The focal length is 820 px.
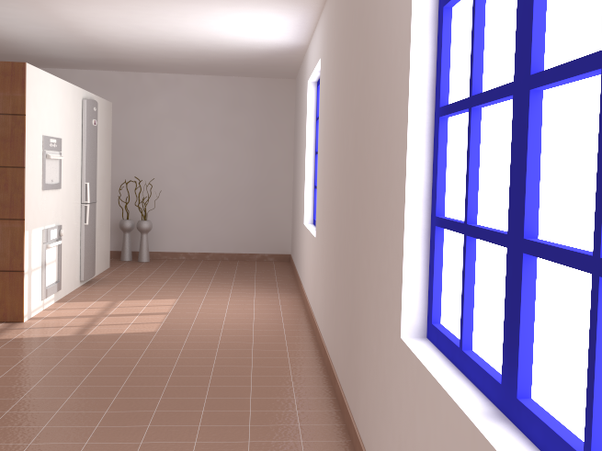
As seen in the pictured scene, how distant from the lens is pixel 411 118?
2543 mm

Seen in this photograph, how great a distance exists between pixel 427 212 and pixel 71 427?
223 centimetres

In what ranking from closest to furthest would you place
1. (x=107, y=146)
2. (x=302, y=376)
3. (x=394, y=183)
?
(x=394, y=183)
(x=302, y=376)
(x=107, y=146)

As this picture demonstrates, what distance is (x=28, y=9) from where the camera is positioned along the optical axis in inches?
271

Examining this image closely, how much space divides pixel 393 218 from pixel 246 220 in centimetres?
853

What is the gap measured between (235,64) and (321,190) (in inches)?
167

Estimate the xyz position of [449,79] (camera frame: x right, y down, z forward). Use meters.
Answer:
(0.46, -0.45, 2.48)

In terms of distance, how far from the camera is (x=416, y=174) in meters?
2.55

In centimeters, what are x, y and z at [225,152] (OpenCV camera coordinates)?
(-102, -100, 1116)

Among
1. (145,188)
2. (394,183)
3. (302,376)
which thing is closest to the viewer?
(394,183)

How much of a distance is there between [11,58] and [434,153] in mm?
8694

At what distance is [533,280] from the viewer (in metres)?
1.67

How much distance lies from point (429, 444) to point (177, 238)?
9309 mm

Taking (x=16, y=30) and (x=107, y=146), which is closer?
(x=16, y=30)

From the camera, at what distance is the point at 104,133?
31.4 feet

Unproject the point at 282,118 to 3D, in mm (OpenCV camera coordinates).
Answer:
(-247, -1470, 11167)

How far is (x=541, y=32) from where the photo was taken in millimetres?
1637

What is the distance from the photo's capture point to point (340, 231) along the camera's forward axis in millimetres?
4572

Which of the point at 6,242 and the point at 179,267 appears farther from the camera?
the point at 179,267

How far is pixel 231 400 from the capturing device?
4.40 meters

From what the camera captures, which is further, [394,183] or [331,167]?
[331,167]

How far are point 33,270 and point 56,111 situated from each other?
149 cm

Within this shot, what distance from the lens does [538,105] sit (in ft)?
5.40
